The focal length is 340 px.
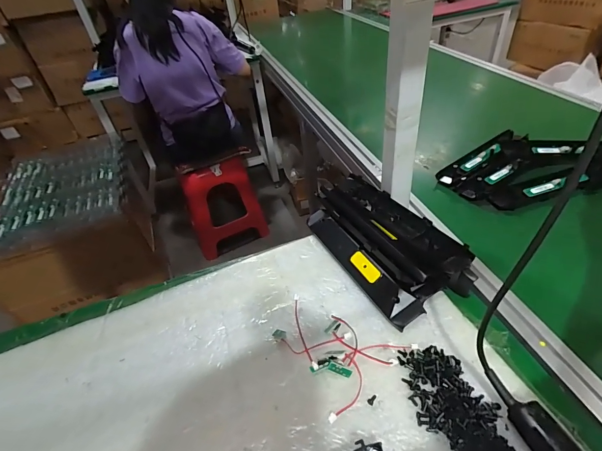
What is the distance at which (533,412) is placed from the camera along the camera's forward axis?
0.35 meters

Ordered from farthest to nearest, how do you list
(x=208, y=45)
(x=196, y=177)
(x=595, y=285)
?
1. (x=196, y=177)
2. (x=208, y=45)
3. (x=595, y=285)

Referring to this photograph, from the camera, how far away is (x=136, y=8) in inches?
48.90

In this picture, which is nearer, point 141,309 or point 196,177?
point 141,309

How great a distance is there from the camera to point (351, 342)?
451mm

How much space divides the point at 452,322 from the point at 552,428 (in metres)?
0.16

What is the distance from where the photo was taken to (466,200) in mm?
677

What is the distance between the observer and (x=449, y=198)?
69.0 centimetres

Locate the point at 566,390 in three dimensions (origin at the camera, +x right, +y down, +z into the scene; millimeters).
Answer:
(316, 197, 402)

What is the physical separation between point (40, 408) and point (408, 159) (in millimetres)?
634

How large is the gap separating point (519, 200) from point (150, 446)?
718 mm

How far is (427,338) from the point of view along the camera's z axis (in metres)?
0.46

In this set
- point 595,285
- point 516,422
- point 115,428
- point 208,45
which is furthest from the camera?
point 208,45

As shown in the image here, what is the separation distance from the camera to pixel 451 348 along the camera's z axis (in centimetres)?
44.5

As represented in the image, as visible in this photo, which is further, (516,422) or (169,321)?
(169,321)

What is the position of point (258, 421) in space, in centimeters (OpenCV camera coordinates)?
(-5.2, 23.5, 40.5)

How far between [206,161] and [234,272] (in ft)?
3.45

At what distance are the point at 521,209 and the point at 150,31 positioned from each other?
132.5cm

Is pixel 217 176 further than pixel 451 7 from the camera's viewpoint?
No

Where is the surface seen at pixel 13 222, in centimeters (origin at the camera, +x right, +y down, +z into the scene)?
(-102.4, -1.1, 120.3)

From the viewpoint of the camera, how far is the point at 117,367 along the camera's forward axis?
478 mm

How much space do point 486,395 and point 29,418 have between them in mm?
570

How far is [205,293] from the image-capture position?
1.839ft
